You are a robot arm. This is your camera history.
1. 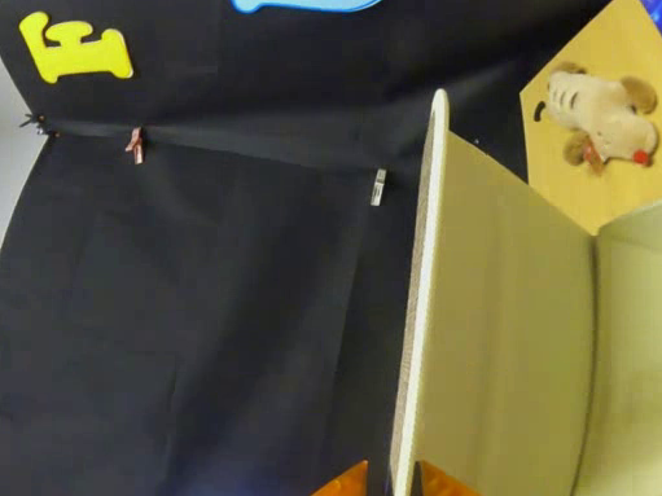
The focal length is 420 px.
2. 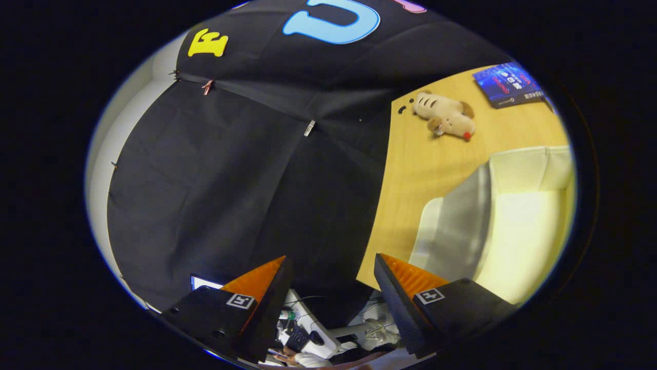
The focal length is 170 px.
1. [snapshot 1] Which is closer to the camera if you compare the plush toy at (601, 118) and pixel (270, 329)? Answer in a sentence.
Comparing how far the plush toy at (601, 118) and pixel (270, 329) are from the camera, the nearer is the plush toy at (601, 118).
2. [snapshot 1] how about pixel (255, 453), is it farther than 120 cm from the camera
no
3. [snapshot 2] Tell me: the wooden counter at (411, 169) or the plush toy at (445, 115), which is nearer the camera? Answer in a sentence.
Between the wooden counter at (411, 169) and the plush toy at (445, 115), the one more in the foreground is the plush toy.
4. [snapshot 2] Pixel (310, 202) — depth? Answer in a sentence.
From where the picture was taken, pixel (310, 202) is about 83.8 cm away.
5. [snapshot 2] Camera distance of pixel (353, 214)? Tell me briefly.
From the lens, pixel (353, 214) is about 94.0 cm away.
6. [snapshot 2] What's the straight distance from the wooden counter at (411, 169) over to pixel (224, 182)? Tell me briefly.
Straight-line distance, the wooden counter at (411, 169) to pixel (224, 182): 75.0 cm.
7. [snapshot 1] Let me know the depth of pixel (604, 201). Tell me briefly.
Looking through the camera, pixel (604, 201) is about 49.4 cm away.
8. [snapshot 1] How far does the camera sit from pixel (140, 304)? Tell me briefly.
The distance from the camera to pixel (140, 304) is 97.2 cm.
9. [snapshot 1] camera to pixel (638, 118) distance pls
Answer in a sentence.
Relative to the camera, pixel (638, 118) sits at a depth of 39.1 cm.
